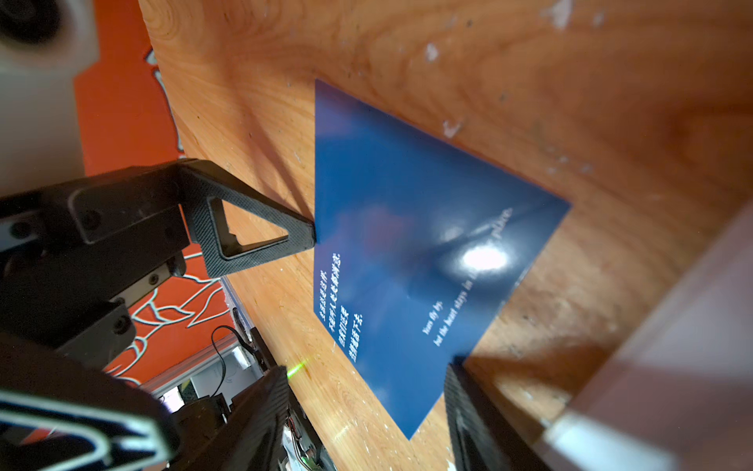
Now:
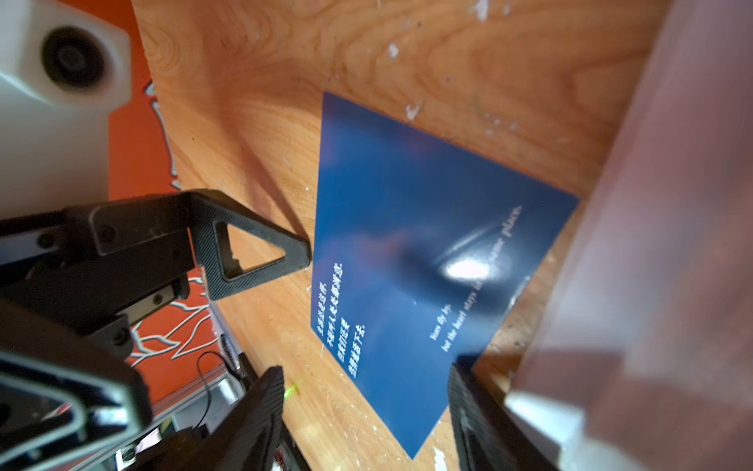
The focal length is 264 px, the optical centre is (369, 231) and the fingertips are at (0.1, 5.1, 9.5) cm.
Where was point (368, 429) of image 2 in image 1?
[378, 425]
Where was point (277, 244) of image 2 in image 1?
[280, 224]
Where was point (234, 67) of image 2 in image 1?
[239, 46]
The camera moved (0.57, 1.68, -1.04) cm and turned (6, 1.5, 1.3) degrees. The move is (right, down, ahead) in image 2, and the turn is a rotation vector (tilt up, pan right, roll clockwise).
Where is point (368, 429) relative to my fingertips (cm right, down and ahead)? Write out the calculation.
Same point in image 1: (378, 425)
Lens distortion: small
Corrected for the turn = (378, 425) rotated by (-6, -1.5, -1.3) degrees = (377, 471)
Disparity in y = 471 − 429 = 42 px
Pixels from centre = 471 − 231 = 240 px
Depth = (focal length × move down − pixels from centre × move ahead) / disparity = (264 × 1.68 − 240 × (-1.04)) / 42 = (443.52 − (-249.6)) / 42 = 693.12 / 42 = 16.5 cm
Right of the camera ≈ -0.1 cm
Down from the camera ≈ 11.6 cm
Offset = (right, down, depth) − fingertips = (-0.1, 11.6, 16.5) − (0.1, 5.1, 9.5) = (-0.2, 6.5, 7.0) cm
Between the fingers? no
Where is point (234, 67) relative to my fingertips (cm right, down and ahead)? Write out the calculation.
Same point in image 1: (239, 46)
Lens distortion: small
Corrected for the turn = (239, 46) rotated by (-6, -1.5, -1.3) degrees = (235, 85)
Disparity in y = 85 − 67 = 18 px
Pixels from centre = 85 − 231 = -146 px
Depth = (focal length × move down − pixels from centre × move ahead) / disparity = (264 × 1.68 − (-146) × (-1.04)) / 18 = (443.52 − 151.84) / 18 = 291.68 / 18 = 16.2 cm
Right of the camera ≈ -8.3 cm
Down from the camera ≈ -9.4 cm
Offset = (right, down, depth) − fingertips = (-8.3, -9.4, 16.2) − (0.1, 5.1, 9.5) = (-8.4, -14.5, 6.7) cm
Between the fingers? no
